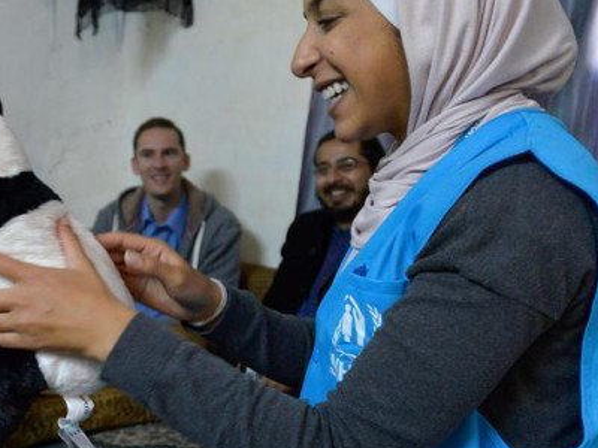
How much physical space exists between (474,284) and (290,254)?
1946 mm

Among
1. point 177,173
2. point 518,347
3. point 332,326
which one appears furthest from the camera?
point 177,173

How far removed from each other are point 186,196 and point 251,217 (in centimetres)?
37

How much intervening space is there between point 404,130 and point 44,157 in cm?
290

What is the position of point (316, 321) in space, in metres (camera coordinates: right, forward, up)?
(0.02, 1.15, -0.16)

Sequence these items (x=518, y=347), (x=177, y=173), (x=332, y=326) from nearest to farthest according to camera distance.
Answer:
(x=518, y=347)
(x=332, y=326)
(x=177, y=173)

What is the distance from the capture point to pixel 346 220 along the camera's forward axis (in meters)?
2.67

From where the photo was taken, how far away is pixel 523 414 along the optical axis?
0.84 m

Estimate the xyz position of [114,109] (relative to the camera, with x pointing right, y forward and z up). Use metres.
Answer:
(-1.01, 3.88, 0.62)

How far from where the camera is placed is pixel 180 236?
311 cm

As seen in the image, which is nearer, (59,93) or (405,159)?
(405,159)

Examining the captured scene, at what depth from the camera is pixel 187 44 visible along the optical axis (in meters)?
3.69

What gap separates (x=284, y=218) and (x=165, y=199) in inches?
21.7

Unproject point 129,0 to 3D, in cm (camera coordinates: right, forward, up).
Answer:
(-80, 341, 103)

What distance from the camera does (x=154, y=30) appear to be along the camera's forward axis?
384cm

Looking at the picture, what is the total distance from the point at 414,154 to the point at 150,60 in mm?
3120

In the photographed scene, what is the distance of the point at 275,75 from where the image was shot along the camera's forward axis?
11.0ft

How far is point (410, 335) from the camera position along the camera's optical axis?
77cm

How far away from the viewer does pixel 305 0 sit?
3.43 ft

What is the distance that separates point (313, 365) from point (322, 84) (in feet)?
1.30

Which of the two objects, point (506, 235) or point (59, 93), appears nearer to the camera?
point (506, 235)

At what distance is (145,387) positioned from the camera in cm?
78

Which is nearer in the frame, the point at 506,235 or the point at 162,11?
the point at 506,235
